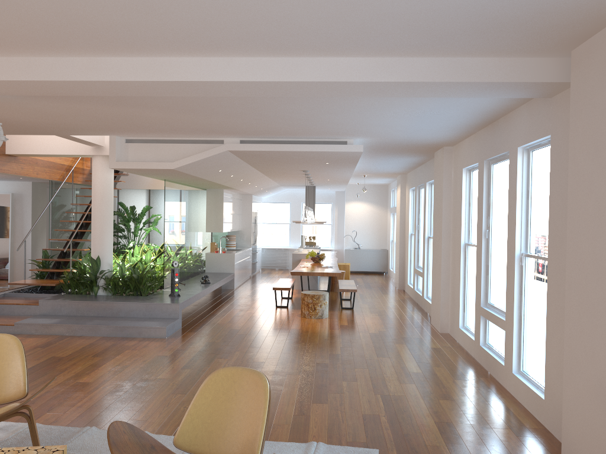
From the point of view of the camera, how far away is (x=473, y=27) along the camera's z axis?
3.16 metres

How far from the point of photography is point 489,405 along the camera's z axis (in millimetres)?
4659

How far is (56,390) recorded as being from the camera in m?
4.86

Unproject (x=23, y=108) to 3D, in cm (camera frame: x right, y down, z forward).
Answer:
(-285, -121, 535)

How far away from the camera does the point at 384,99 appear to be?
466 cm

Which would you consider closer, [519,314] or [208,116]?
[519,314]

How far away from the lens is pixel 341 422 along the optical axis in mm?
4207

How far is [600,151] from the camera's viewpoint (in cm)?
315

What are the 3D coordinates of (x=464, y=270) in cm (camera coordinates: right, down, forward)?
(215, 58, 699)

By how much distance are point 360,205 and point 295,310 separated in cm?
749

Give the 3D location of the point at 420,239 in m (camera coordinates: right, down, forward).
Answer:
(2.38, 0.26, 10.63)

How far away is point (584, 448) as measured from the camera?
129 inches

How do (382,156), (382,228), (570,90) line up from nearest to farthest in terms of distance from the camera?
1. (570,90)
2. (382,156)
3. (382,228)

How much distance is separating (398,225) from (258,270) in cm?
516

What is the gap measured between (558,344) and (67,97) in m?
4.68

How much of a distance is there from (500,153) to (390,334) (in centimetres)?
317

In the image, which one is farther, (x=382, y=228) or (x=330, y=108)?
(x=382, y=228)

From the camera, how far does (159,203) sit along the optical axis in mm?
12648

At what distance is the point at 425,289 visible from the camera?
31.7 feet

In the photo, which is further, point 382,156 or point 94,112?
point 382,156

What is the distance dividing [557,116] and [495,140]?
154 cm

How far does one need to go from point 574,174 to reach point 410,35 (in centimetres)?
143

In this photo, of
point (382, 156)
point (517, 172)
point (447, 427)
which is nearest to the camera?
point (447, 427)
